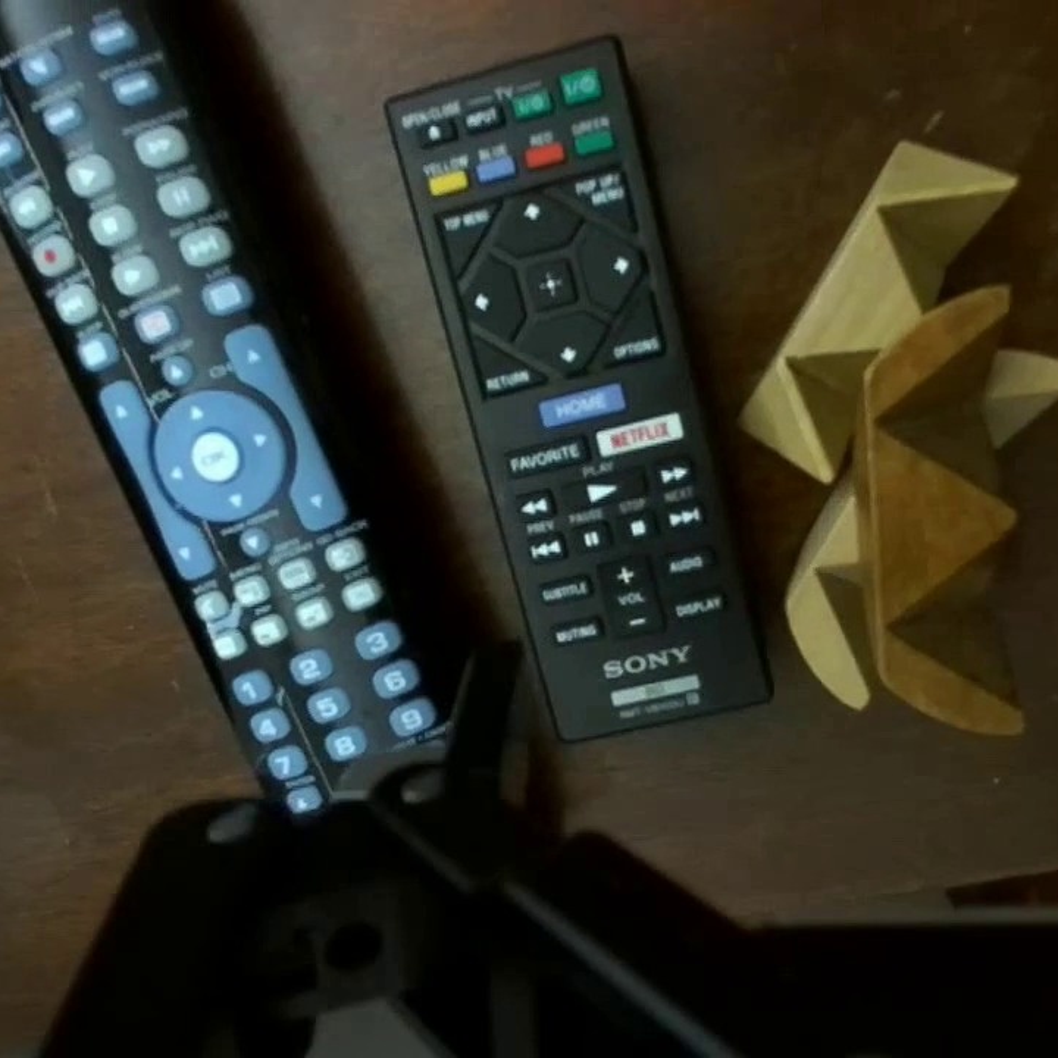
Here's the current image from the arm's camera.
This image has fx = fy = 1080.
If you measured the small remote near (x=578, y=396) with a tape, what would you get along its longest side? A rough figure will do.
13 centimetres
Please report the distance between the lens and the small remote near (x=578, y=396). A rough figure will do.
20 centimetres
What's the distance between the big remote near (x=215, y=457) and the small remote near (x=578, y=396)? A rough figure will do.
7 centimetres
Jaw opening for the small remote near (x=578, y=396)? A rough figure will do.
4 centimetres
